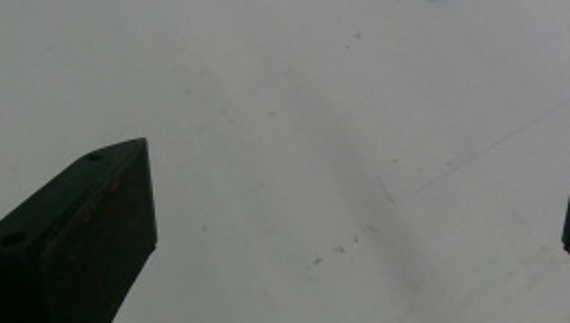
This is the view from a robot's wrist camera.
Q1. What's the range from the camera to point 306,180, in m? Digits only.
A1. 0.230

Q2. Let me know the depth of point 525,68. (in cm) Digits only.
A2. 22.1

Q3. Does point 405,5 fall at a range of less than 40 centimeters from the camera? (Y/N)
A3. Y.

